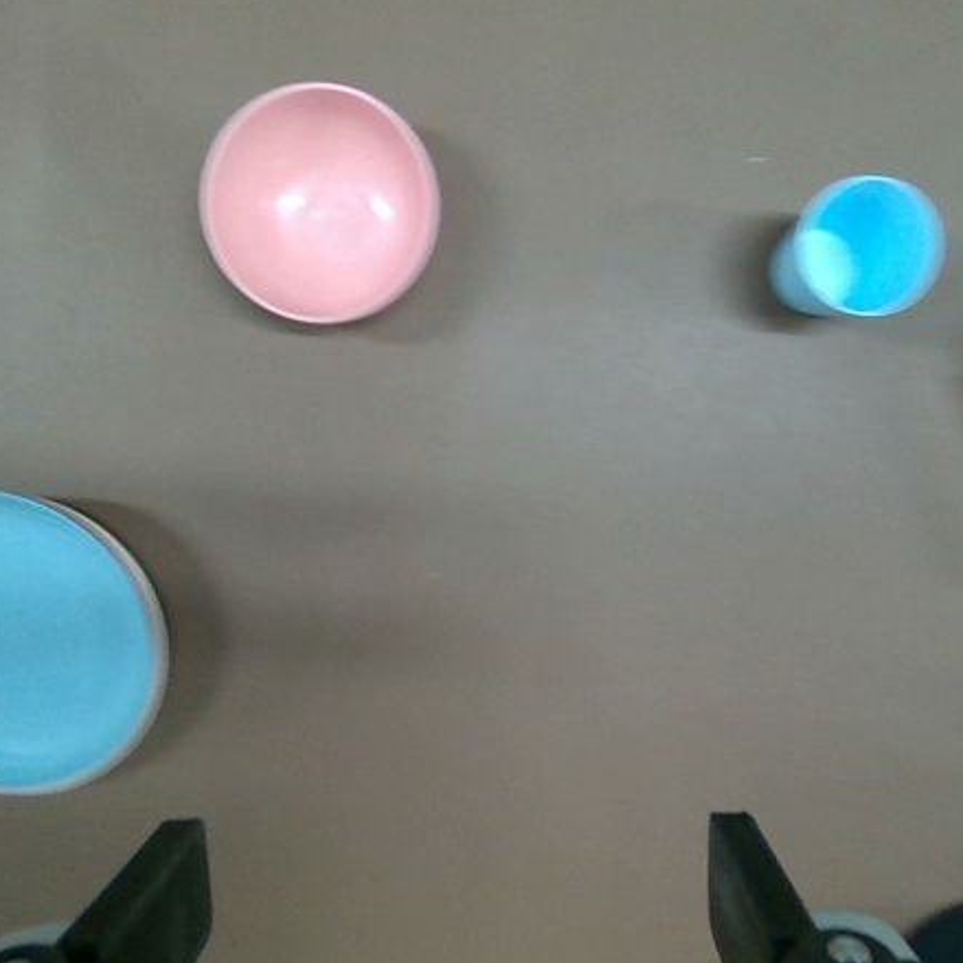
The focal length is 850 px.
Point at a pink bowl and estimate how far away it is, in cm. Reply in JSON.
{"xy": [321, 194], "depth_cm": 52.9}
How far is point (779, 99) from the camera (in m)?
0.53
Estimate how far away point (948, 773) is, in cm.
58.5
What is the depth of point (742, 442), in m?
0.56
